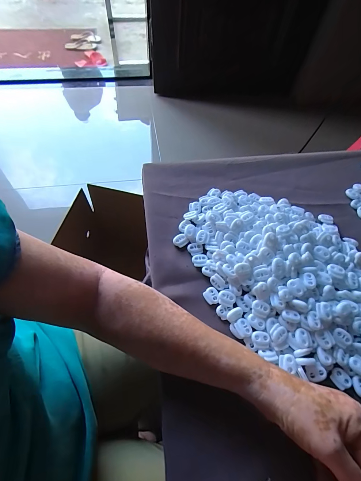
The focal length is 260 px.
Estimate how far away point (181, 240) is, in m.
0.37
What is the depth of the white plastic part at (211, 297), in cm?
33.7
